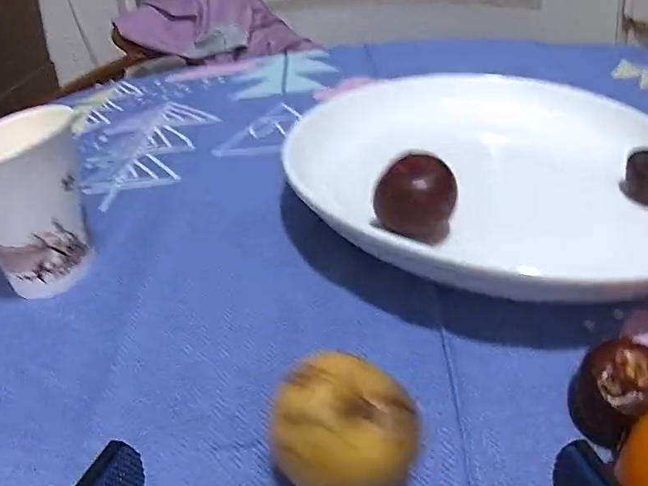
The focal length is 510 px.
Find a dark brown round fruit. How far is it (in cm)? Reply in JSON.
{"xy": [417, 192], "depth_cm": 21.4}
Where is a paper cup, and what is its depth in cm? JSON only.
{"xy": [16, 170], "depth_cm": 18.3}
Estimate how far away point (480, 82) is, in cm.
35.0
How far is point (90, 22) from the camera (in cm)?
108.8
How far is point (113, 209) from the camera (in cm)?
29.4
